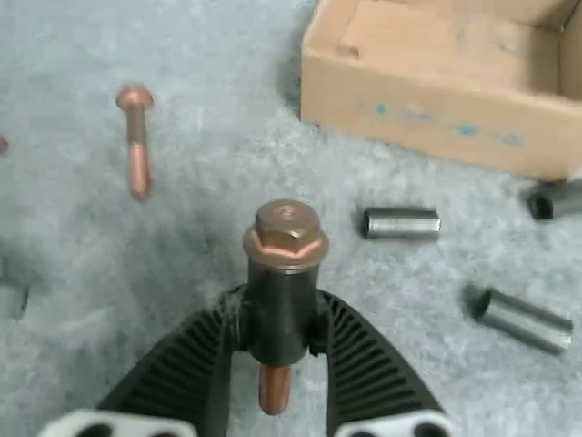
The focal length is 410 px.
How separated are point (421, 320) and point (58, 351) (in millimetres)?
159

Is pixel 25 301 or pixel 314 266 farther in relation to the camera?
pixel 25 301

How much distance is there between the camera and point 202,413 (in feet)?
0.26

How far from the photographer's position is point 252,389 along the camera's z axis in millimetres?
170

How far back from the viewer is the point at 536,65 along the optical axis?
0.925 feet

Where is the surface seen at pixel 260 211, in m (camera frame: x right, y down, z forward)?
(-0.010, -0.002, 0.099)

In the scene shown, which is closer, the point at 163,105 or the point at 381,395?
the point at 381,395

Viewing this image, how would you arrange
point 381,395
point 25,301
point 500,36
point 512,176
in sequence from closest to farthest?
point 381,395 → point 25,301 → point 512,176 → point 500,36

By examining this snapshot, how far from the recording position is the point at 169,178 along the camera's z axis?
226mm

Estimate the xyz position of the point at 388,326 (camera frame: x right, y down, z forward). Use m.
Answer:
(0.040, 0.049, 0.186)

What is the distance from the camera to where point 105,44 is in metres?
0.29

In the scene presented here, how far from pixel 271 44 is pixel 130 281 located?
19.2 cm

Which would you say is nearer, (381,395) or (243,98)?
(381,395)

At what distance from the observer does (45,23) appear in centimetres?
29.8

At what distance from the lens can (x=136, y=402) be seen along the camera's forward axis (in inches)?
3.03

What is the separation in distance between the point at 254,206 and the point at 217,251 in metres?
0.03

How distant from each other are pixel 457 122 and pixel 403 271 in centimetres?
8.3

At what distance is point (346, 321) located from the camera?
10.8 cm

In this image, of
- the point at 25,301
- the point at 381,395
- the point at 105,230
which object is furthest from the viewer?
the point at 105,230

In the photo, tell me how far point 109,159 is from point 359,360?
0.19 metres

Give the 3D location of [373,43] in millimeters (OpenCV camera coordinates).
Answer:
(52, -125, 292)

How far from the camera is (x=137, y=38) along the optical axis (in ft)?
0.95

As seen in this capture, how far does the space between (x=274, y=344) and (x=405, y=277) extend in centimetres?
10.7
